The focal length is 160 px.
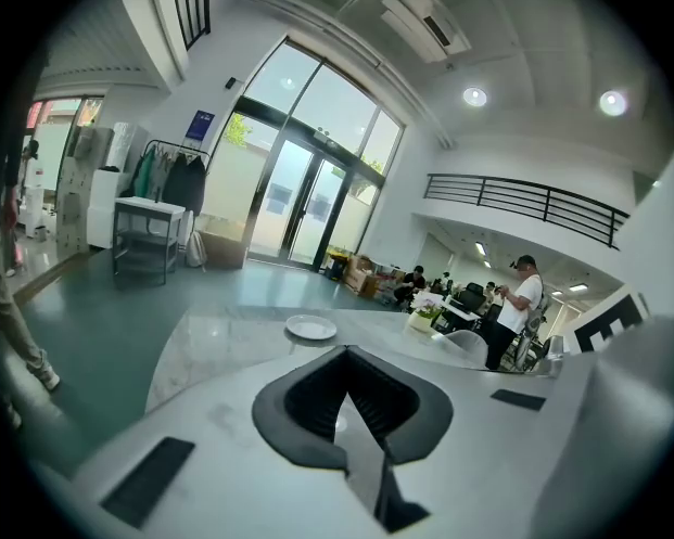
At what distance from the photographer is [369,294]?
3.307 m

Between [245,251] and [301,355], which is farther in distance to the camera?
[245,251]

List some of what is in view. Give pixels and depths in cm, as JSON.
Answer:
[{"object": "plate", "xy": [312, 328], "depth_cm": 53.5}]

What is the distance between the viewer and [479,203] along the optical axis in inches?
110.36

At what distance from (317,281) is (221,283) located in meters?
1.688

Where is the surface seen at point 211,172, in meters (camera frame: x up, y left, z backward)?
(1.526, 2.020, -2.026)

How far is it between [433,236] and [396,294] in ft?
10.246

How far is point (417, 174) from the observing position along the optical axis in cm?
375.0

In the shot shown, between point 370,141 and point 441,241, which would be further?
point 441,241

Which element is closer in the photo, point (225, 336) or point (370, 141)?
point (225, 336)

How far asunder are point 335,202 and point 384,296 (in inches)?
89.83

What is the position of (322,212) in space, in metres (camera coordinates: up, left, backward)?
(1.170, 0.290, -3.220)

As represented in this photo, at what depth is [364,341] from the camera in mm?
559

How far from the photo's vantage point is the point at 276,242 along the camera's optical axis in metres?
3.003

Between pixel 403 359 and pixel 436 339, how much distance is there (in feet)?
1.279

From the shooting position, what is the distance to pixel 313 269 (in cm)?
354.4

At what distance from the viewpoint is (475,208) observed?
2.840 m

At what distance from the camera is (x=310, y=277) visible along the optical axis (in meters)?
3.235
